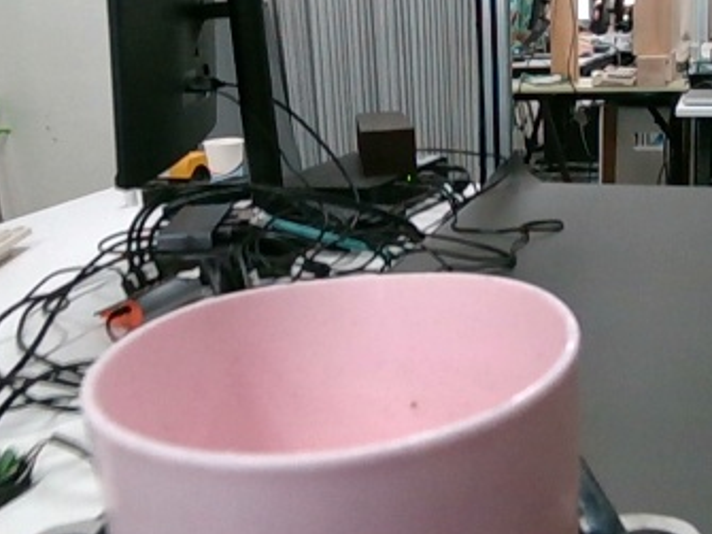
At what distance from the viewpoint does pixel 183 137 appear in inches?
37.14

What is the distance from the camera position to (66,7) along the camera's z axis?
7.673ft

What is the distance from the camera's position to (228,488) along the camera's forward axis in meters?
0.088

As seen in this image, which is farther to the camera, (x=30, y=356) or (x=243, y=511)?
(x=30, y=356)

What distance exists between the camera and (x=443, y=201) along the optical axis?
1.211 meters

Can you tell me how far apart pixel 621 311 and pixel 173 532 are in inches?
28.81

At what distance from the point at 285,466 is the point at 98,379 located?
3.9 centimetres

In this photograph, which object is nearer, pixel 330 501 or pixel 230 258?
pixel 330 501

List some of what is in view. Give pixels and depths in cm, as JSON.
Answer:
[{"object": "cup", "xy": [330, 494], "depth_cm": 8.7}]

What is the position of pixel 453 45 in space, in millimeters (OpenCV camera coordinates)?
(304, -688, 2498)

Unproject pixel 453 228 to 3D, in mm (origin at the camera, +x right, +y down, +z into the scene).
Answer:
(130, -52, 1084)

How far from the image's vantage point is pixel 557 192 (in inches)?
49.54

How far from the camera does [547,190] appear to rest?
1275mm

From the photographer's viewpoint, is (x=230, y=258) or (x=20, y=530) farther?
(x=230, y=258)

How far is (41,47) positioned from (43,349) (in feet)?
6.105

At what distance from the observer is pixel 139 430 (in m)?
0.122

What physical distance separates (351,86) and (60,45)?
34.44 inches

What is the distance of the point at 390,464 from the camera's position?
8.7 centimetres
